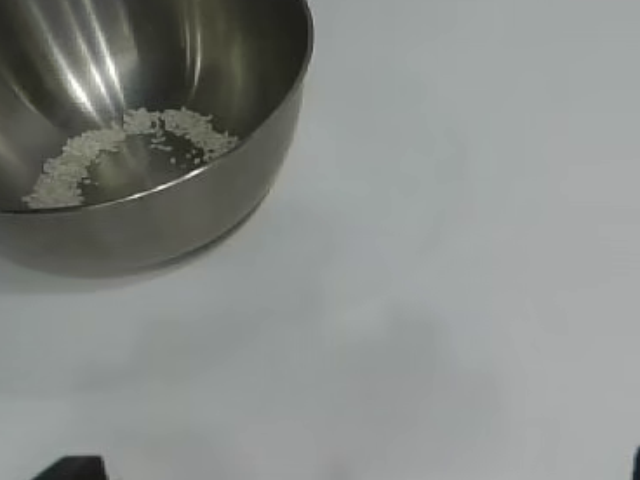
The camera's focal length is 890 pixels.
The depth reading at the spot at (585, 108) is 21 inches.
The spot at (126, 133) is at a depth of 20 inches.
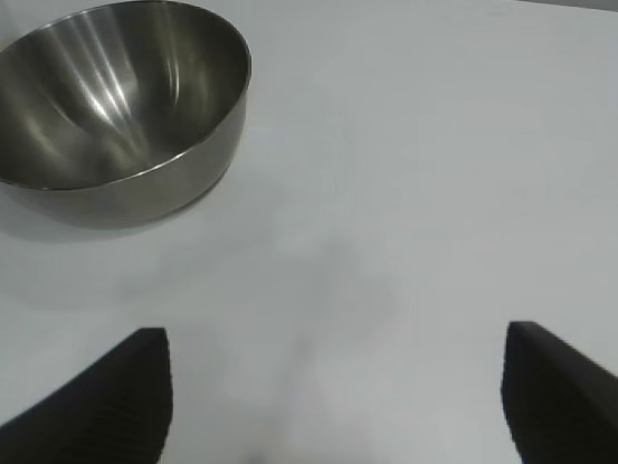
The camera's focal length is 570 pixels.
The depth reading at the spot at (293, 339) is 15 inches.
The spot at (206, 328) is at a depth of 15 inches.
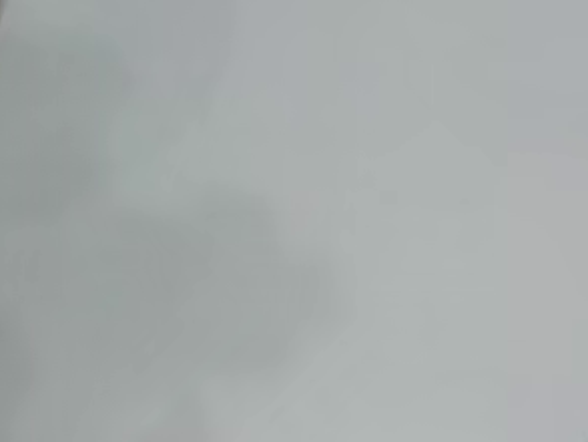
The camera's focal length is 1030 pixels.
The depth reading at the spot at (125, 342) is 14 inches.
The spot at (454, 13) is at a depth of 19 inches.
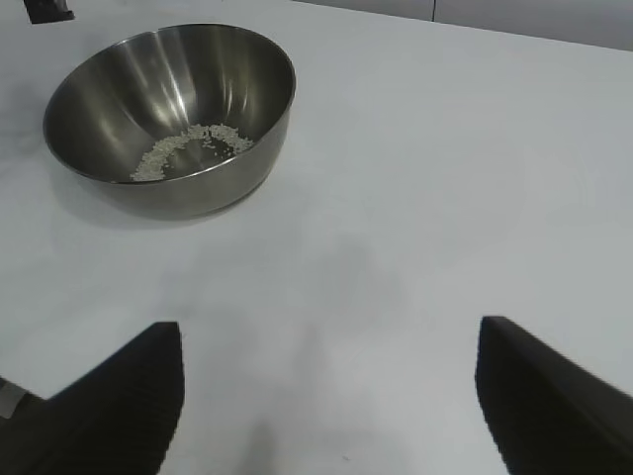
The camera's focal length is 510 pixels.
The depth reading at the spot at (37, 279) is 16 inches.
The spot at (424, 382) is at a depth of 14 inches.
